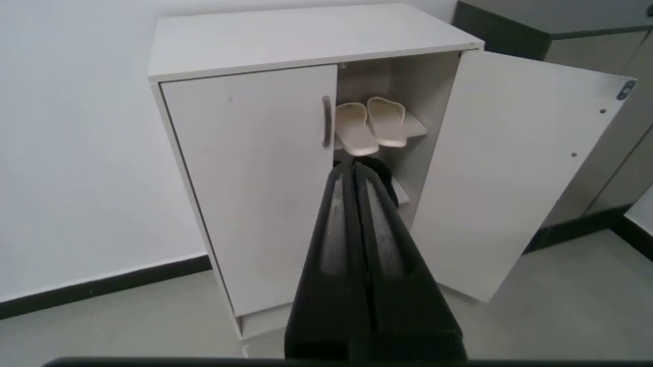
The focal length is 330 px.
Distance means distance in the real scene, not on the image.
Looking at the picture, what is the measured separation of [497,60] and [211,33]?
459 mm

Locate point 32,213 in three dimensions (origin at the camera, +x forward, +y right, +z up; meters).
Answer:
(0.776, -0.682, -0.064)

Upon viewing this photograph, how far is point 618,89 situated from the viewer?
0.501 meters

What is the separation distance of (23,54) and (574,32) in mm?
981

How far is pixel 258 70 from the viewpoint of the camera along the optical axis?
452 millimetres

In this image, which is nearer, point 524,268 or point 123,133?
point 123,133

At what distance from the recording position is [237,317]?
89.8 cm

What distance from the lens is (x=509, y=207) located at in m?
0.700

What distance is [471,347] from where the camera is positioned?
96.4cm

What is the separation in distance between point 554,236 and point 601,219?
231 mm

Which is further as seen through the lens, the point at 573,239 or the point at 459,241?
the point at 573,239

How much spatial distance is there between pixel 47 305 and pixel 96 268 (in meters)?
0.191

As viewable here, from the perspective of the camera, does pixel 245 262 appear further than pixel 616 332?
No

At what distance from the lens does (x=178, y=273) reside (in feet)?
3.413

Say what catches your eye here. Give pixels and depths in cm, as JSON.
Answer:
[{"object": "white slippers", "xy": [378, 122], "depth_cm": 70.6}]

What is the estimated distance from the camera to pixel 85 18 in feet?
1.908

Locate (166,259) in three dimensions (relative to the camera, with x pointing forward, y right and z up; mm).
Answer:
(998, -474, -218)

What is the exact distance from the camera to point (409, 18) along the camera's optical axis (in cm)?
62.1
